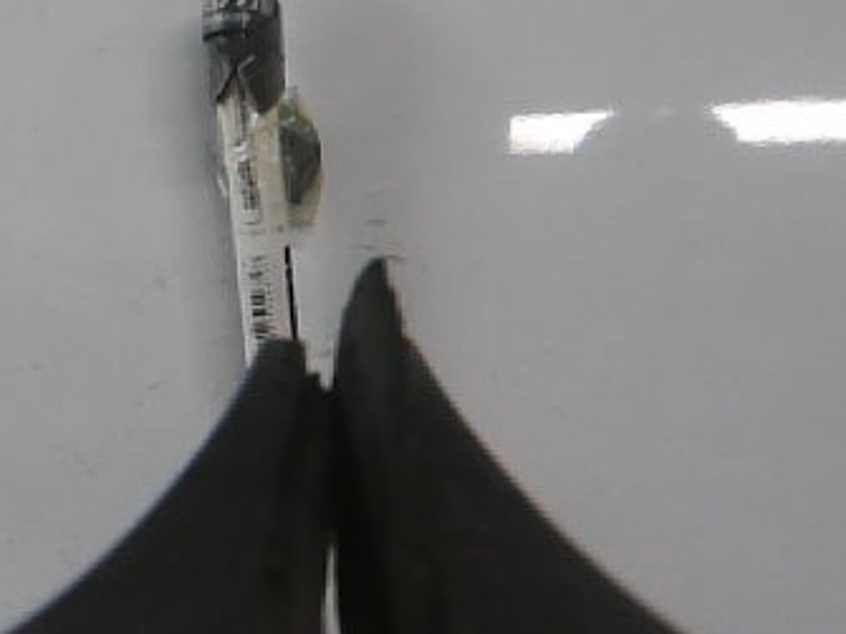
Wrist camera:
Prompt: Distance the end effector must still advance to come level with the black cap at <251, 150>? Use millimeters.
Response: Roughly 209 millimeters ahead of the tips.

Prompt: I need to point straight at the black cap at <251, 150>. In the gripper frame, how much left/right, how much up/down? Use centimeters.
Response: The gripper should go 2.1 centimeters to the left and 4.3 centimeters down.

